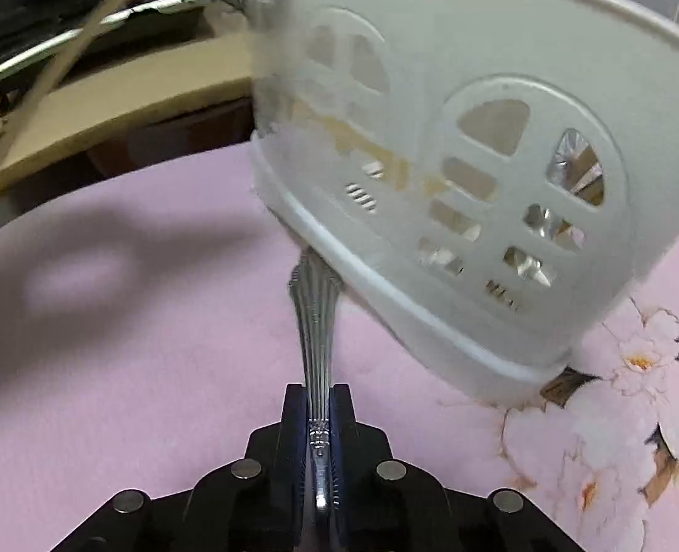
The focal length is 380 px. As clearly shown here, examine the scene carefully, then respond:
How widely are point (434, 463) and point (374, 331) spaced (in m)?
0.053

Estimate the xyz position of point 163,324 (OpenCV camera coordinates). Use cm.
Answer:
(-6.8, 1.8, 13.6)

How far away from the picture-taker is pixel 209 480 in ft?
0.226

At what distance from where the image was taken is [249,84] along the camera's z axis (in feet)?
0.912

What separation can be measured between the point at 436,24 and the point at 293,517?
105 mm

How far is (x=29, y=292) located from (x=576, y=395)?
0.250 m

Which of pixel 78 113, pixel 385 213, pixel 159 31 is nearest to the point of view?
pixel 385 213

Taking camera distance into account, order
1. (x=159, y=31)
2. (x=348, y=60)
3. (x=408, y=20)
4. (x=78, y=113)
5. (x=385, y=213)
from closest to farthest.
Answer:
(x=408, y=20) < (x=348, y=60) < (x=385, y=213) < (x=78, y=113) < (x=159, y=31)

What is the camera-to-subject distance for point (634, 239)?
0.066m

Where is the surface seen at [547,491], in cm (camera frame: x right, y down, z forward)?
(7.5, 7.4, 10.3)

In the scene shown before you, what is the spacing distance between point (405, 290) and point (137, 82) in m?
0.310

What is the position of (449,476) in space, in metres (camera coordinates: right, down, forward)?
(0.037, 0.065, 0.108)

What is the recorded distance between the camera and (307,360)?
0.132 meters

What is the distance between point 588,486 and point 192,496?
0.135 m

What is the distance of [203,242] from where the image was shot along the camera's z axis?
6.44 inches

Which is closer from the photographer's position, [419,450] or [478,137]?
[478,137]

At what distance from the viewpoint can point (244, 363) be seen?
0.424ft

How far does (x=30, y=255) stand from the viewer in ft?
0.499

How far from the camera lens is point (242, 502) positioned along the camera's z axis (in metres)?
0.067

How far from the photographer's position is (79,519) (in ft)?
0.281

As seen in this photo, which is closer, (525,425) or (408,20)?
(408,20)

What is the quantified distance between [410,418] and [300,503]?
59 mm

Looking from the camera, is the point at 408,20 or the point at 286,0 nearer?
the point at 408,20
